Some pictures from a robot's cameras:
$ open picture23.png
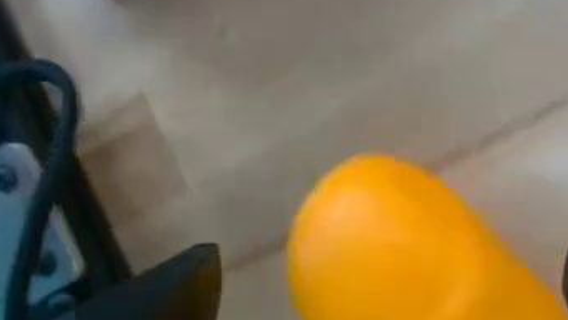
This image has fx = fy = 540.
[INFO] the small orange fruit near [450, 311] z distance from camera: 12.8 cm.
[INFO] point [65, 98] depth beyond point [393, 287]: 5.3 cm.
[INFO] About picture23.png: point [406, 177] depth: 14.3 cm.
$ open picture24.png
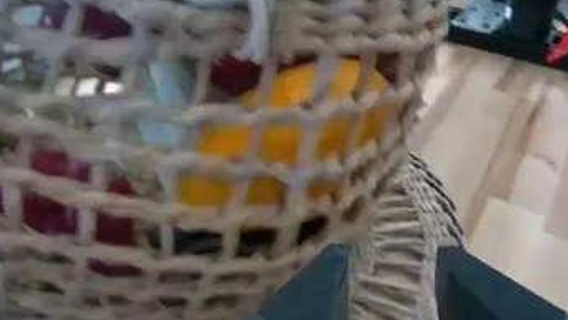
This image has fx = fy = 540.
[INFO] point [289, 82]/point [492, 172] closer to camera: Point [289, 82].
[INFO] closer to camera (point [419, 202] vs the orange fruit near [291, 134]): The orange fruit near [291, 134].
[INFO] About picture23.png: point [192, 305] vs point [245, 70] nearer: Point [192, 305].
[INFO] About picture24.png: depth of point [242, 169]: 19.5 cm.
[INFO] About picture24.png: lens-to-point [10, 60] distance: 18.8 cm.
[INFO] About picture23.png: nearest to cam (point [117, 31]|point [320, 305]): Point [320, 305].
